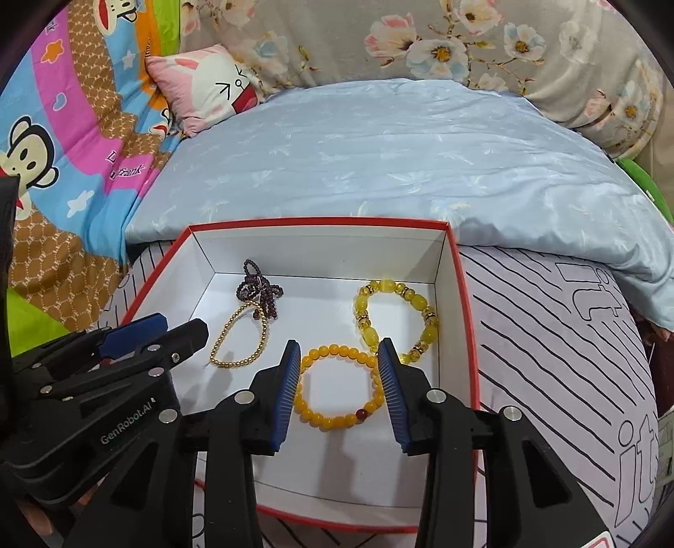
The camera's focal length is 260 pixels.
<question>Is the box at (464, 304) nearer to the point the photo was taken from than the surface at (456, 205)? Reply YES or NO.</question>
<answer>YES</answer>
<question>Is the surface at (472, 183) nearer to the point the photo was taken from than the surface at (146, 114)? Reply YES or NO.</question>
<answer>YES</answer>
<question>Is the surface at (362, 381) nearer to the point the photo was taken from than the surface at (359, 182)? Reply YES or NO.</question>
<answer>YES</answer>
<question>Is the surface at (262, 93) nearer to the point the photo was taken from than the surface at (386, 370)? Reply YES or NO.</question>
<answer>NO</answer>
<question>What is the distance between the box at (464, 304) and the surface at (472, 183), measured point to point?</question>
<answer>Between the box at (464, 304) and the surface at (472, 183), the distance is 198 mm.</answer>
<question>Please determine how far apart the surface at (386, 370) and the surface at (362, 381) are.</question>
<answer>The real-world distance between the surface at (386, 370) and the surface at (362, 381) is approximately 75 mm.</answer>
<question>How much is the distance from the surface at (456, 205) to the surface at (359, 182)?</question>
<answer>The segment joining the surface at (456, 205) and the surface at (359, 182) has a length of 109 mm.</answer>
